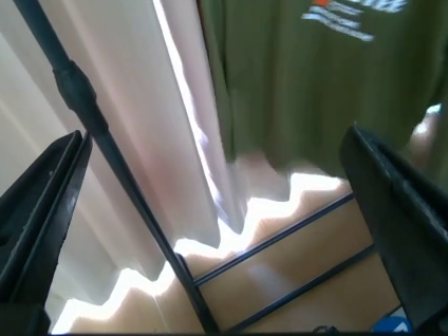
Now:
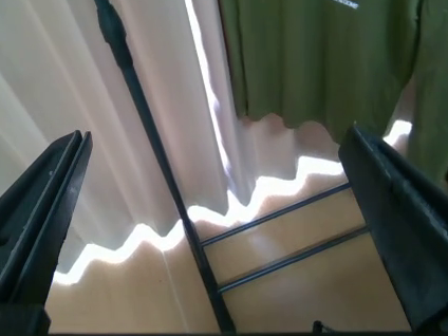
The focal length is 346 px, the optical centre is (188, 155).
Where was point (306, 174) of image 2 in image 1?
[301, 192]
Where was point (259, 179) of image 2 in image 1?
[250, 201]
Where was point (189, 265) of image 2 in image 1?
[185, 309]
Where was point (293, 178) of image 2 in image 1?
[287, 198]
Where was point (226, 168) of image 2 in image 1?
[217, 201]
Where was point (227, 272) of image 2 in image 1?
[228, 312]
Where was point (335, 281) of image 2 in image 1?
[346, 313]
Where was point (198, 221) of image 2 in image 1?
[188, 255]
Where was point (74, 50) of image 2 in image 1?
[27, 104]
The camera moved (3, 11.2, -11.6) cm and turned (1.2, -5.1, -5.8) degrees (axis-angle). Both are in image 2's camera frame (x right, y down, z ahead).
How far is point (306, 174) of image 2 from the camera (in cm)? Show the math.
Same point in image 1: (301, 192)
Lens distortion: small
Without the rotation = (301, 192) rotated by (-1.2, 5.1, 5.8) degrees = (332, 214)
Shift in y = 214 - 174 = 40 px
Pixels from centre = 214 - 155 = 59 px
Depth = (focal length * move down - pixels from centre * move ahead) / shift = (346 * 11.2 - 59 * (-11.6)) / 40 = (3875.2 - (-684.4)) / 40 = 4559.6 / 40 = 114.0 cm
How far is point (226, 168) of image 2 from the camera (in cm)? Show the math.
Same point in image 1: (217, 201)
Lens distortion: small
Without the rotation = (217, 201) rotated by (-1.2, 5.1, 5.8) degrees = (243, 213)
Shift in y = 213 - 168 = 45 px
Pixels from centre = 213 - 155 = 58 px
Depth = (focal length * move down - pixels from centre * move ahead) / shift = (346 * 11.2 - 58 * (-11.6)) / 45 = (3875.2 - (-672.8)) / 45 = 4548 / 45 = 101.1 cm
